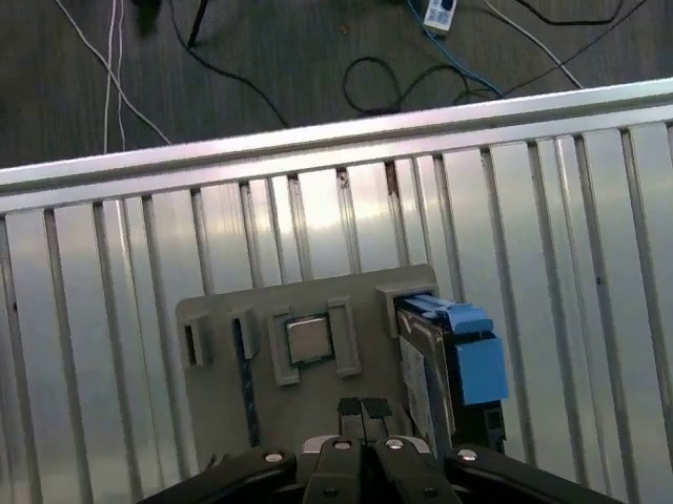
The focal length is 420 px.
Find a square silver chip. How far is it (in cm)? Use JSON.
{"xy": [309, 339], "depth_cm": 31.8}
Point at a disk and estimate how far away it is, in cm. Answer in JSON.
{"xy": [431, 362], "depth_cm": 20.5}
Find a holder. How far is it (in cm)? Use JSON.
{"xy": [216, 362], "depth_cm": 32.5}
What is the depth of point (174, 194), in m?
0.338
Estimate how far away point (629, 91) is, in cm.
34.2
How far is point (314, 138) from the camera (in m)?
0.339
